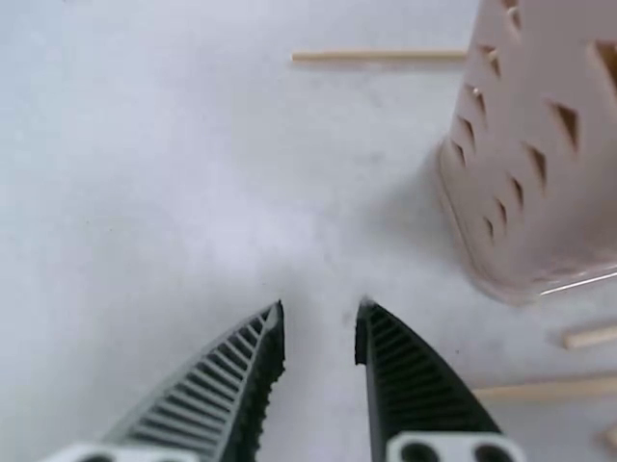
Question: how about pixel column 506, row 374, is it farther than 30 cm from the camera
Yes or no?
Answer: No.

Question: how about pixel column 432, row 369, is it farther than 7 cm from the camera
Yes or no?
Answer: Yes.

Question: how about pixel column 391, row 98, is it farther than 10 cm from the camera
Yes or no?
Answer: Yes.

